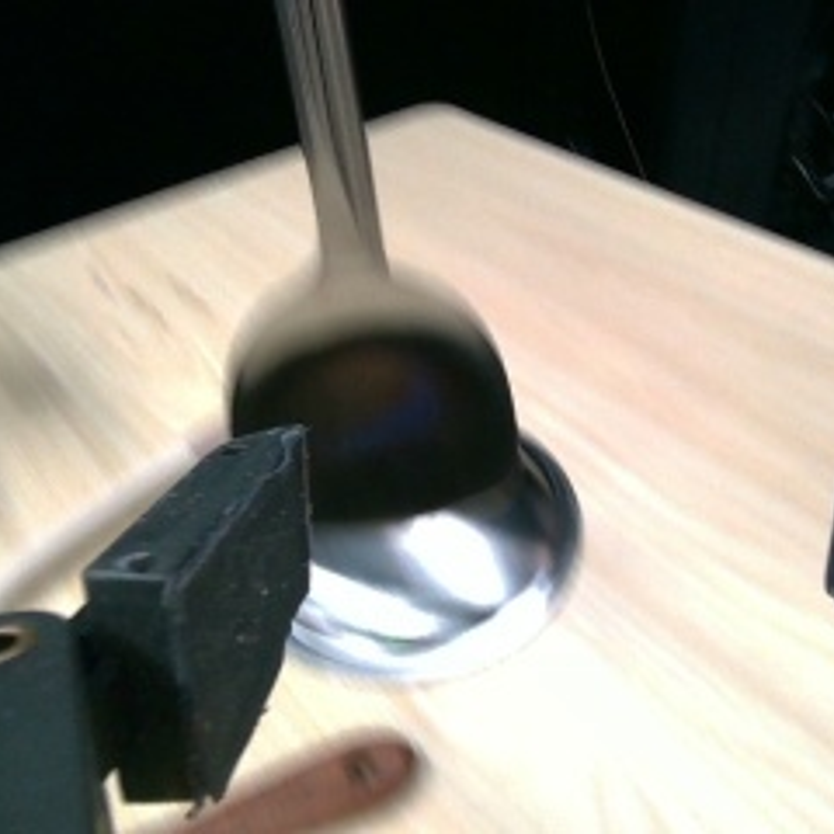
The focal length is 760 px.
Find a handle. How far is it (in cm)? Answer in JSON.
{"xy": [314, 43], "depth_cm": 19.1}
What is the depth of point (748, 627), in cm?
28.6
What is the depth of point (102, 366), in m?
0.42
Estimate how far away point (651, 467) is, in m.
0.35
